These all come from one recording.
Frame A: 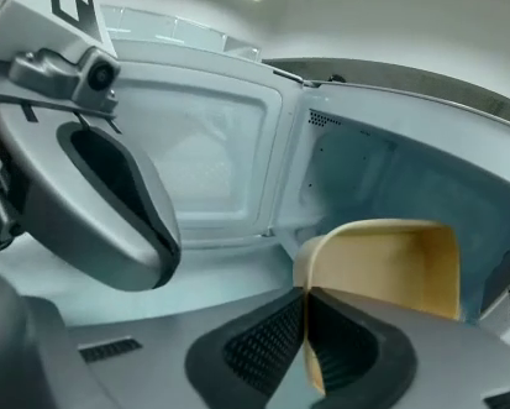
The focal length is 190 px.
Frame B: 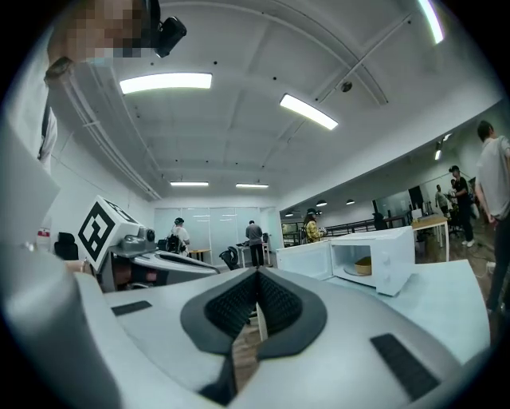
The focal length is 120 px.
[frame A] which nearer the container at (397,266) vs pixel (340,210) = container at (397,266)
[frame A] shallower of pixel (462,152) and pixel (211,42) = pixel (462,152)
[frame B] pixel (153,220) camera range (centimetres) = 389
